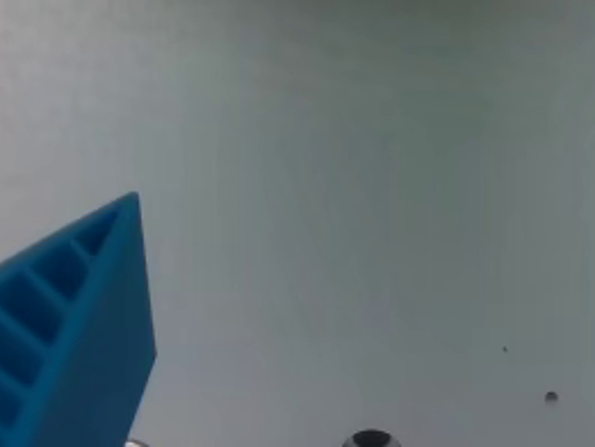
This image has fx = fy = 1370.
For this image, determine the depth of the spot at (x=491, y=391). A rough figure will do. Tell me briefly.
=> Somewhere near 392 millimeters.
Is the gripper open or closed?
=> Can't tell; only one finger is clearly visible.
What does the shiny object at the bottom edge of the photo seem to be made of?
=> Shiny metal, by the look of it.
Give the depth of the white table @ (x=356, y=64) relative to the camera. A rough figure will do. Tell me briefly.
=> Looks like 350 millimeters.
Could you check if the spot at (x=541, y=172) is closer to the camera than 850 millimeters?
=> yes
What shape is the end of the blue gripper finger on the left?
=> It tapers to a pointed, wedge-like tip.
